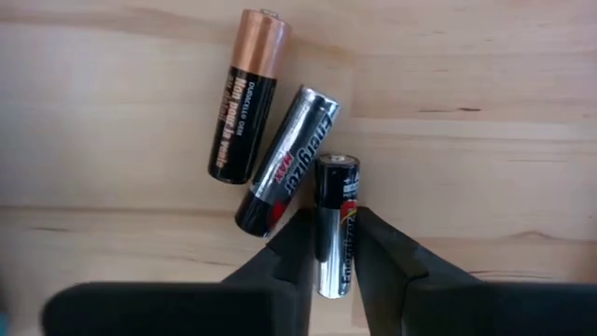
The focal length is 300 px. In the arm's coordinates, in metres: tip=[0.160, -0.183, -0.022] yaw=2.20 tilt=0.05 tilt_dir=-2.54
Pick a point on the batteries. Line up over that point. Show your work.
Batteries: at (332, 219)
Spot straight below the gripper: (331, 222)
Offset right in the image ≈ -0.002 m
Offset up in the image ≈ 0.014 m
Image right, in the arm's axes = (cos(yaw), sin(yaw)) = (cos(2.20), sin(2.20)) = (-0.589, 0.808)
Image up, in the arm's axes = (-sin(yaw), cos(yaw)) = (-0.808, -0.589)
Move = offset right · image right + offset up · image up = -0.002 · (-0.589, 0.808) + 0.014 · (-0.808, -0.589) = (-0.010, -0.010) m
Target = tip + move = (0.160, -0.183) + (-0.010, -0.010) = (0.150, -0.193) m
Length of the move = √((-0.010)² + (-0.010)²) = 0.014 m
Lined up before moving (within 0.02 m)? 0.014 < 0.02, so yes
